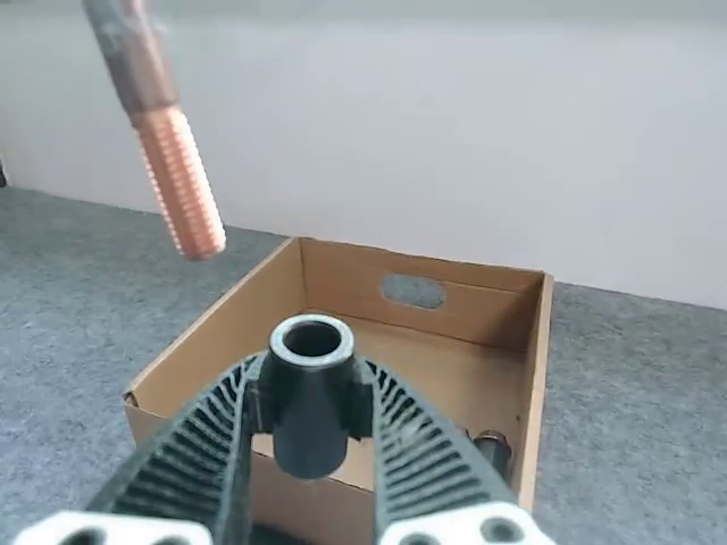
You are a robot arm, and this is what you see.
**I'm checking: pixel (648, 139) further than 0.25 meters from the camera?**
yep

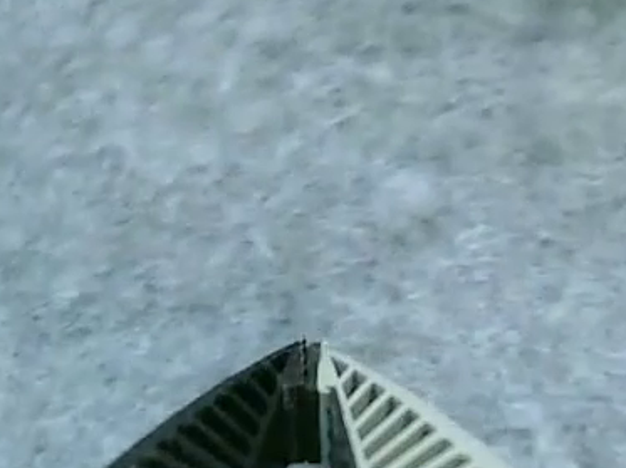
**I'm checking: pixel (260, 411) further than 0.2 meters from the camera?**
nope

